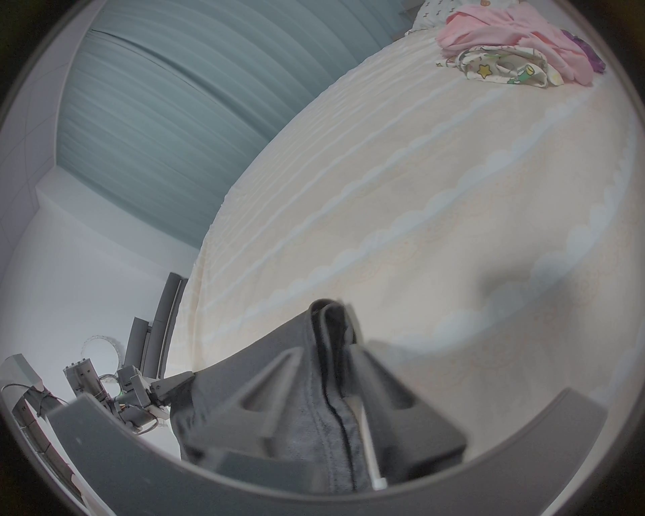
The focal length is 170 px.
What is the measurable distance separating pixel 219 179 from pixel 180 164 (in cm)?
41.0

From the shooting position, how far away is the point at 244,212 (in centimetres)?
45.6

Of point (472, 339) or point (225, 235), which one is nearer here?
point (472, 339)

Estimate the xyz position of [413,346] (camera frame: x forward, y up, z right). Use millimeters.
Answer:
(81, -47, 49)

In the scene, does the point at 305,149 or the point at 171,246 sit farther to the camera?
the point at 171,246

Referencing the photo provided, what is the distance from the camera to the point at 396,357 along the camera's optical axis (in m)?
0.08

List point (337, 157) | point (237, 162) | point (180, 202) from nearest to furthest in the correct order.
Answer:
point (337, 157), point (237, 162), point (180, 202)

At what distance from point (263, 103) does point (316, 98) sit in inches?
20.34

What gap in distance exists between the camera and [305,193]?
0.790ft

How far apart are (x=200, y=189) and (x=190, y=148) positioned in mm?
428

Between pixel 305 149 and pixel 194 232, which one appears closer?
pixel 305 149

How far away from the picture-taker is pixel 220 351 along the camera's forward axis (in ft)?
0.72

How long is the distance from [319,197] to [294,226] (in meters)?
0.05

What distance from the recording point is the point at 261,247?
10.29 inches

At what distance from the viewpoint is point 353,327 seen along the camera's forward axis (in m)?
0.11

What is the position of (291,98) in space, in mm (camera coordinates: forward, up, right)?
(980, 1167, -223)

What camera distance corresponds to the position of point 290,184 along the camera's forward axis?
0.981ft

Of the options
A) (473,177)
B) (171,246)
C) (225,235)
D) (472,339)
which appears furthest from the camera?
(171,246)

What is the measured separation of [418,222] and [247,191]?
0.63 metres

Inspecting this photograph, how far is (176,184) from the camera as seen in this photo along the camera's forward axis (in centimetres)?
134.1

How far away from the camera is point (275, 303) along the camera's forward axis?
17.8cm

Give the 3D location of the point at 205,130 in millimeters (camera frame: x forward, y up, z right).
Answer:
(1043, 1031, -942)

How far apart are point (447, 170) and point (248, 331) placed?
25.5 centimetres
